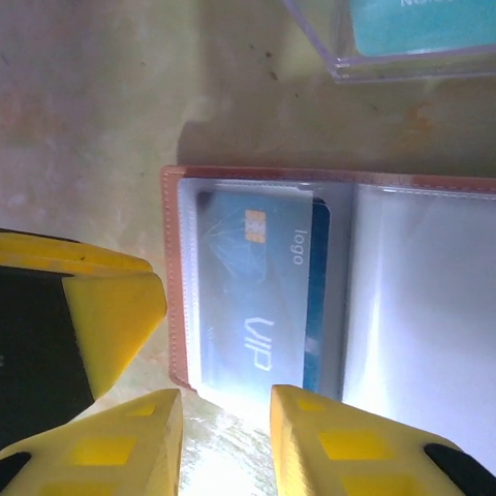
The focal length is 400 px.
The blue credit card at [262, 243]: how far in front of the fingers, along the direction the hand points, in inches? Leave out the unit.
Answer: 2.2
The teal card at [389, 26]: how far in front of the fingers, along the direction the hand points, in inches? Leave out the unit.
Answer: 2.0
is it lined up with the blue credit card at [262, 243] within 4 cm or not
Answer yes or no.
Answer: yes
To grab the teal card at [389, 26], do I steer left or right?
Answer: right
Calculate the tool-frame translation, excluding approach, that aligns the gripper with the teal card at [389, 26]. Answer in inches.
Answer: right by 1.7, up by 3.2
